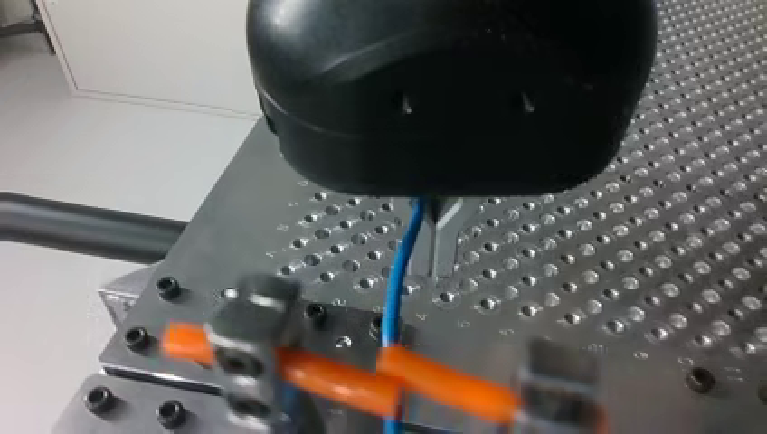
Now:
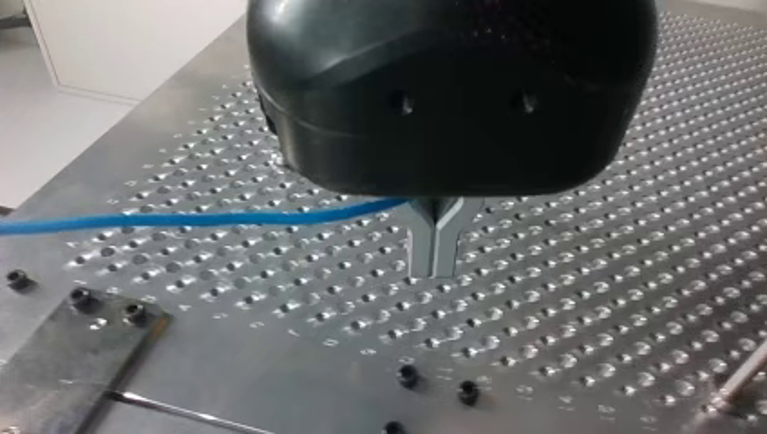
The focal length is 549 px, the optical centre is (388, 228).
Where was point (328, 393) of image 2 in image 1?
[619, 407]
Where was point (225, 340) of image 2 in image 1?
[480, 353]
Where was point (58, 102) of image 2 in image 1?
[79, 105]
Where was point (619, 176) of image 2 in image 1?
out of view
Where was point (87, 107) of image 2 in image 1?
[109, 109]
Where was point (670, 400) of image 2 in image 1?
out of view
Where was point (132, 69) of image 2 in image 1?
[155, 67]
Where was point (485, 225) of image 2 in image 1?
[695, 205]
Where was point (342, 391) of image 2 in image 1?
[633, 403]
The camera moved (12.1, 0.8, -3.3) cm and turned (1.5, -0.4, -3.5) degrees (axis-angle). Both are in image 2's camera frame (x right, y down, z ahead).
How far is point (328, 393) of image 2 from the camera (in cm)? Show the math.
In image 1: (619, 407)
Lens distortion: small
Corrected for the turn = (619, 407) rotated by (-1.5, 0.4, 3.5) degrees = (614, 438)
Shift in x = 614 - 328 = 286 px
Pixels from centre = 614 - 388 = 226 px
Depth = (focal length · move right - pixels from centre · move ahead) / shift = (549 · 12.1 - 226 · (-3.3)) / 286 = (6642.9 - (-745.8)) / 286 = 7388.7 / 286 = 25.8 cm
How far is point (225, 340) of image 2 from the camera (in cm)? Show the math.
In image 1: (480, 353)
Lens distortion: small
Corrected for the turn = (480, 353) rotated by (-1.5, 0.4, 3.5) degrees = (476, 374)
Shift in x = 476 - 225 = 251 px
Pixels from centre = 476 - 388 = 88 px
Depth = (focal length · move right - pixels from centre · move ahead) / shift = (549 · 12.1 - 88 · (-3.3)) / 251 = (6642.9 - (-290.4)) / 251 = 6933.3 / 251 = 27.6 cm
